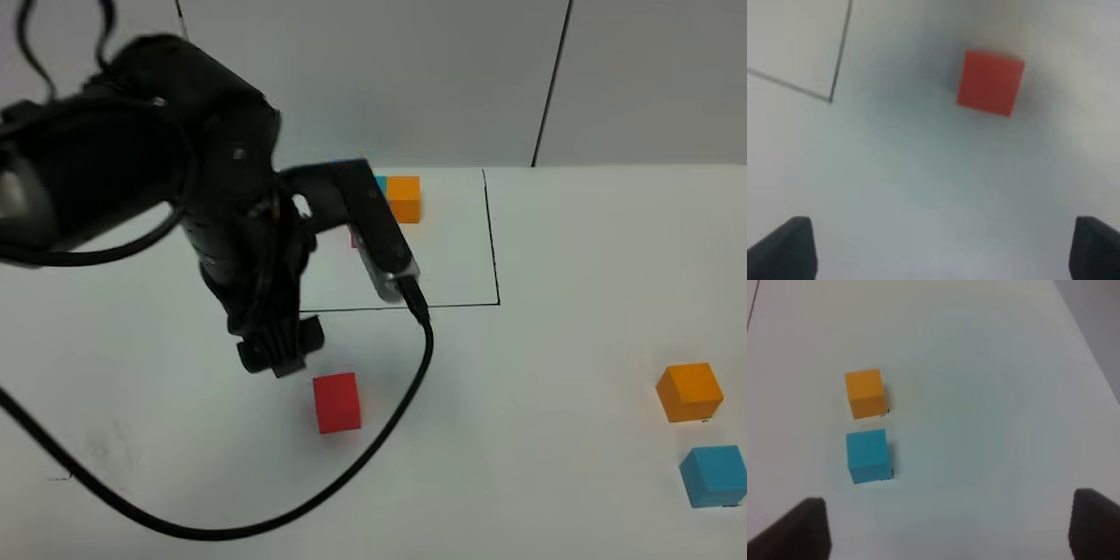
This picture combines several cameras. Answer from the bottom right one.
Where is the orange block at (864, 392) left-right relative to the gripper fingers, and how far?
=> Left by 7.3 centimeters.
Give the along-axis distance from the fingertip plane to the orange block at (864, 392).
=> 28.6 centimeters.
